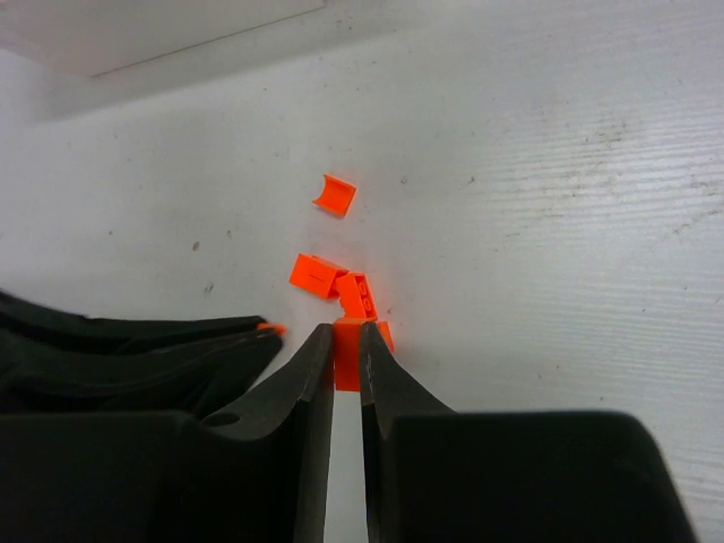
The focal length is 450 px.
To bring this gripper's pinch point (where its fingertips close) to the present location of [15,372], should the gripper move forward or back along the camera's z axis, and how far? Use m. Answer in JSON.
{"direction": "back", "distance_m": 0.031}

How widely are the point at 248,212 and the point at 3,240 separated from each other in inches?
8.39

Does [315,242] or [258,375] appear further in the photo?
[315,242]

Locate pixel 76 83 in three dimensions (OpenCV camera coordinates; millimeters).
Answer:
(-196, -130, 300)

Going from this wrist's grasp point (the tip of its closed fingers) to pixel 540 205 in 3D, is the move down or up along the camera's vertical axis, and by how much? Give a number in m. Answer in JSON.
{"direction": "up", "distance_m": 0.050}

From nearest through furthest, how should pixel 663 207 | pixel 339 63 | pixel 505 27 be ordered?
pixel 663 207, pixel 505 27, pixel 339 63

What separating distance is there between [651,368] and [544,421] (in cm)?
18.3

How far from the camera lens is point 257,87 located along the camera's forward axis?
24.9 cm

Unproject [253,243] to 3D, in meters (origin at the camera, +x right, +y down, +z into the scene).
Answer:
(-0.061, -0.017, 0.248)

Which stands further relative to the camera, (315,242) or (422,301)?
(315,242)

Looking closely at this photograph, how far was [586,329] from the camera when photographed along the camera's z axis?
0.190 m

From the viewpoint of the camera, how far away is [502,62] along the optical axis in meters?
0.203

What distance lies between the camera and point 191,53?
0.266 meters

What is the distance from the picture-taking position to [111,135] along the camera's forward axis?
0.288 m

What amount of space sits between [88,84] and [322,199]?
0.650 feet

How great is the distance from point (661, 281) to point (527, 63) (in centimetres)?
11.0

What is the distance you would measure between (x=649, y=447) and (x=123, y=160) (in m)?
0.318

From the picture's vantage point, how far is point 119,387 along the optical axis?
14.6 cm

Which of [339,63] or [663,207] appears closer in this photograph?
[663,207]

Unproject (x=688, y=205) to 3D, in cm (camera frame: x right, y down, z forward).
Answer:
(13.0, -2.8, 17.7)

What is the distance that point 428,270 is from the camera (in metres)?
0.214

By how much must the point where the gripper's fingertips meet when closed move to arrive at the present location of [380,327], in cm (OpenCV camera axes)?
(1.3, 0.6, 6.5)

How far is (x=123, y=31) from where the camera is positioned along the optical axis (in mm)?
240

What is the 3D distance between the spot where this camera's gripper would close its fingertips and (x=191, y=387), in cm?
7.5

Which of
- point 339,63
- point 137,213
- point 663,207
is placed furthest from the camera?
point 137,213

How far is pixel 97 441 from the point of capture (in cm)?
3.2

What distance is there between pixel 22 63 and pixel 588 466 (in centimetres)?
42.5
